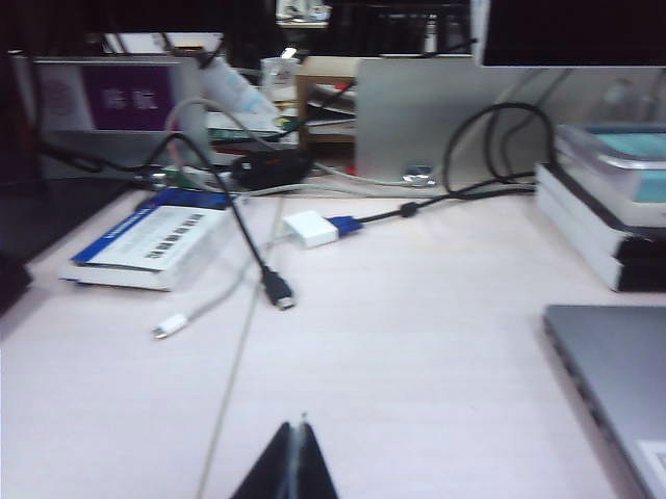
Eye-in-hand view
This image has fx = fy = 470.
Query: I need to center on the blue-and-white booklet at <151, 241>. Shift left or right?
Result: left
